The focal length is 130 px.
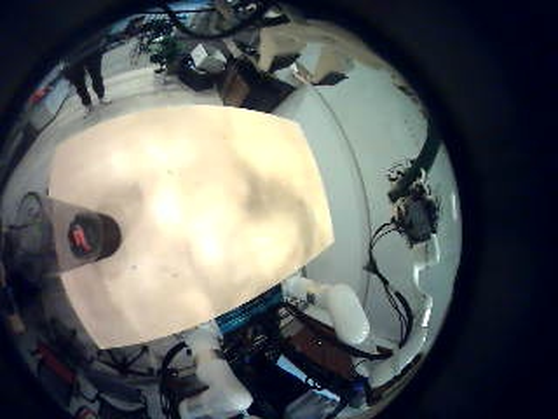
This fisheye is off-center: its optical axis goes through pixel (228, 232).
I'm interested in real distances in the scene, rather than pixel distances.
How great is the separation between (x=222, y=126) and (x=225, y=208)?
12.53 inches

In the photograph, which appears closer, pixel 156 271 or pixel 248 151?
pixel 156 271

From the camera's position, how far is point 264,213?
454 mm

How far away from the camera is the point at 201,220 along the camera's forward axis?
371 mm

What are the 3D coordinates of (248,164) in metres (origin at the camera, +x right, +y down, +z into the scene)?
(0.076, -0.243, 0.435)

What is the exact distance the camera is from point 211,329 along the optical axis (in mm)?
399

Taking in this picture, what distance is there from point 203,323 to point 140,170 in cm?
52.7

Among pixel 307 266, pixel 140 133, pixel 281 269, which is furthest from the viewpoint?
pixel 307 266

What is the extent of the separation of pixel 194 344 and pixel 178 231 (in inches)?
13.92

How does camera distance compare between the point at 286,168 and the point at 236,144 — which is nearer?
the point at 236,144

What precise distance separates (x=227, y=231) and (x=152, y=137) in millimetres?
386

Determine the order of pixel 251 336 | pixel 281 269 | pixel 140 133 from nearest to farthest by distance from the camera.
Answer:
pixel 140 133 → pixel 281 269 → pixel 251 336

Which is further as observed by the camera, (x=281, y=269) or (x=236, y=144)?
(x=281, y=269)

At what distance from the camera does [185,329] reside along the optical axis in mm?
342

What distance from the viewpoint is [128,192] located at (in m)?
0.295

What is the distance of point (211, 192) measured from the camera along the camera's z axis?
384 mm

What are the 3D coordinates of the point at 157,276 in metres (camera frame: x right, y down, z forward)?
(-0.191, 0.122, 0.322)

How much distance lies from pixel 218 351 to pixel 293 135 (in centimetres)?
99.9

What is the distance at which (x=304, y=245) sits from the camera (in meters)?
0.537

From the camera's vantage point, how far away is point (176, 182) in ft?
1.136

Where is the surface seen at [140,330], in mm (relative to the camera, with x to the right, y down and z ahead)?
(-266, 302, 288)

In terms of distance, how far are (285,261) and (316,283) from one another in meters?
0.170

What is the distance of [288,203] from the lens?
503 millimetres
